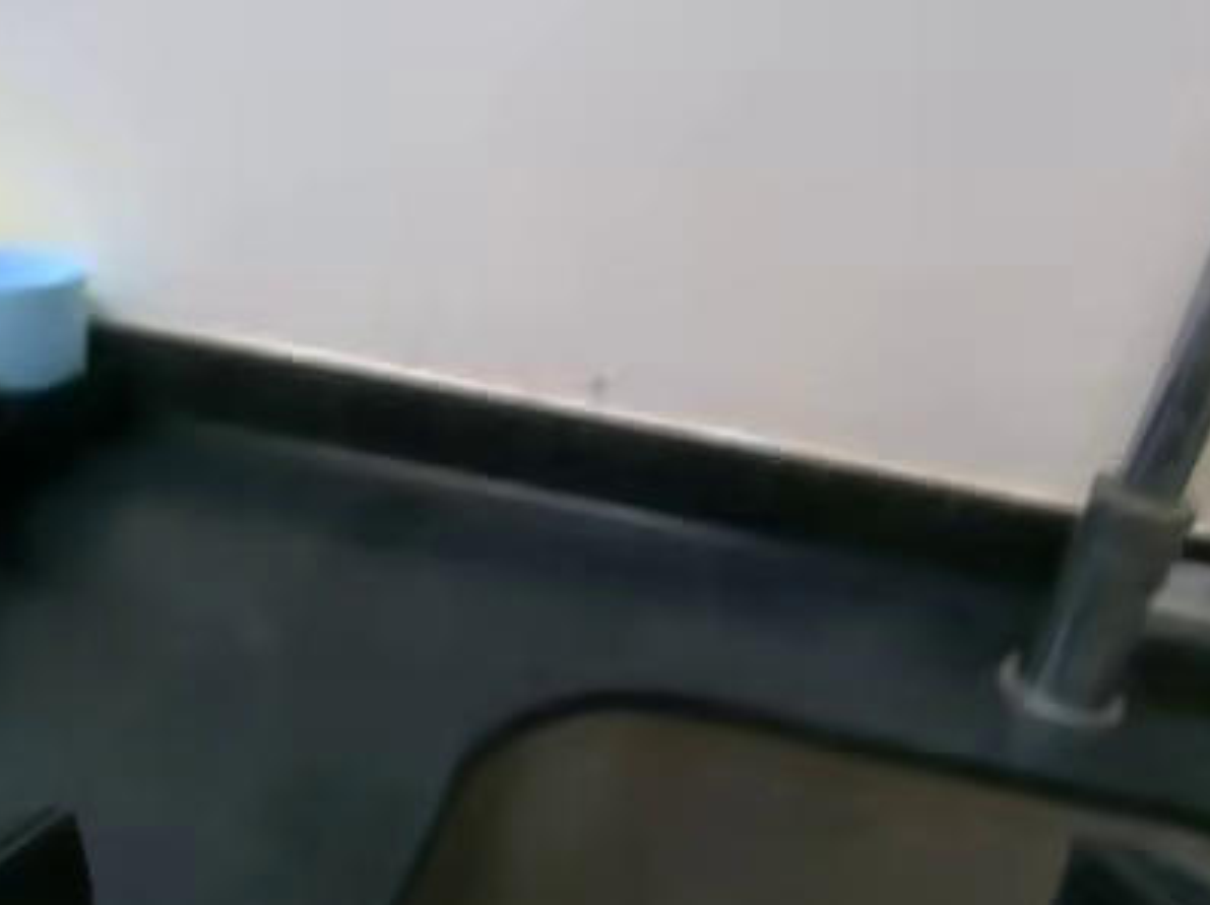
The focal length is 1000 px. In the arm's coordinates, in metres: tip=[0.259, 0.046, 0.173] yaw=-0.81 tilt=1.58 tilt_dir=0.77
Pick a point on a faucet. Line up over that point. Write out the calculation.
Faucet: at (1196, 370)
Spot straight below the gripper: below the image
Offset right in the image ~ 0.205 m
Offset up in the image ~ 0.253 m
Image right, in the arm's axes = (cos(yaw), sin(yaw)) = (cos(-0.81), sin(-0.81)) = (0.689, -0.724)
Image up, in the arm's axes = (-sin(yaw), cos(yaw)) = (0.724, 0.689)
Move = offset right * image right + offset up * image up = 0.205 * (0.689, -0.724) + 0.253 * (0.724, 0.689) = (0.324, 0.026) m
New position = tip + move = (0.259, 0.046) + (0.324, 0.026) = (0.583, 0.072) m
Length of the move = sqrt(0.324**2 + 0.026**2) = 0.325 m
Lined up to begin with (within 0.02 m)? 0.325 >= 0.02, so no
